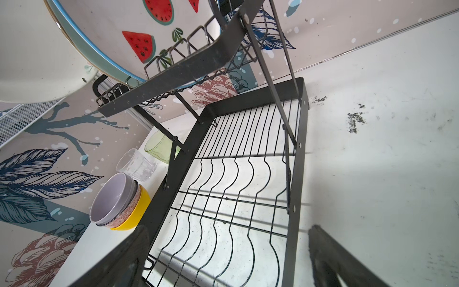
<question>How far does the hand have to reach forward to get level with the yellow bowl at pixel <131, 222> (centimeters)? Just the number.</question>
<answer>20.2</answer>
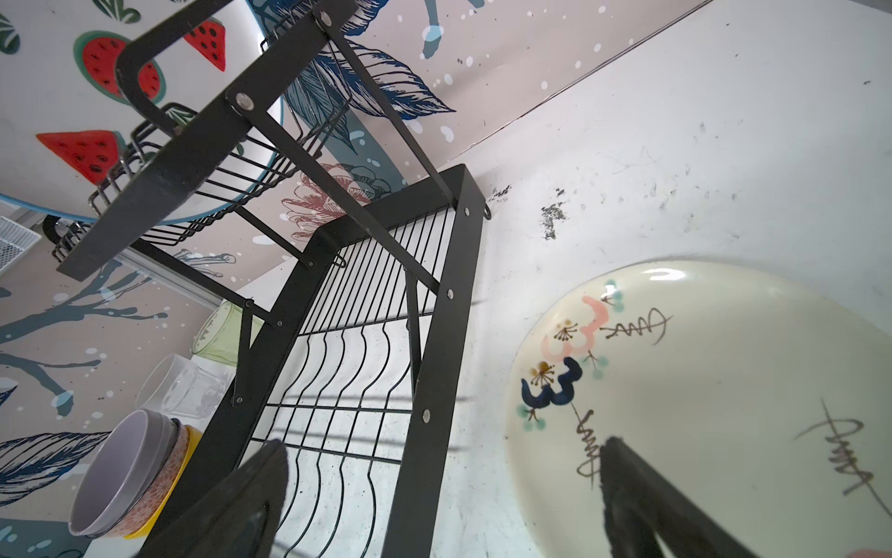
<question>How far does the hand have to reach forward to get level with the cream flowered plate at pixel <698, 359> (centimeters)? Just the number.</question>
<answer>8.5</answer>
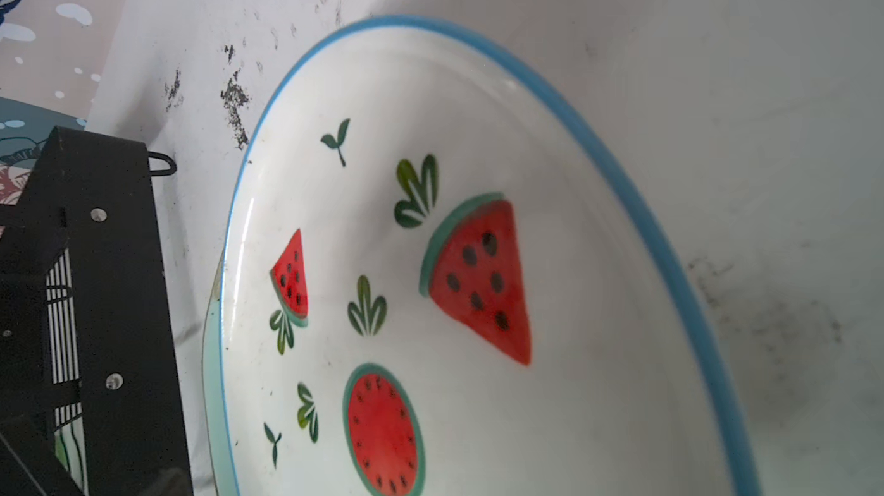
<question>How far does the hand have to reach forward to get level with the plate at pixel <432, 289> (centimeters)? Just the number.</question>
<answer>5.8</answer>
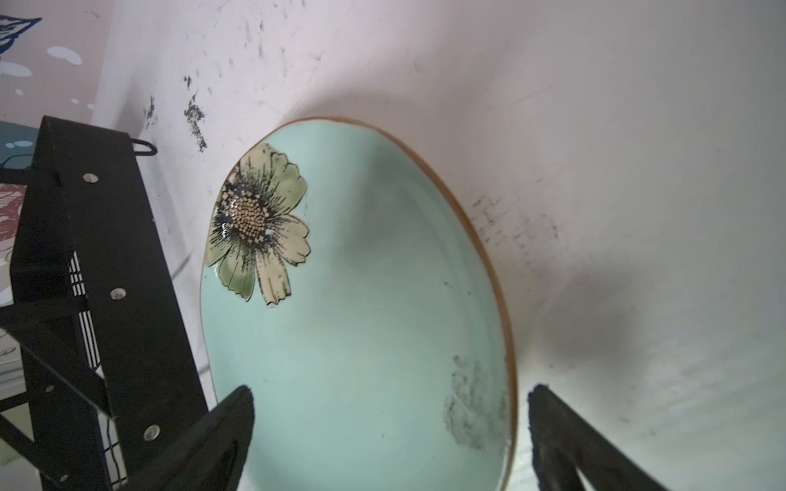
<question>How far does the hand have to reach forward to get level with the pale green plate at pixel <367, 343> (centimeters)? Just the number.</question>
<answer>4.6</answer>
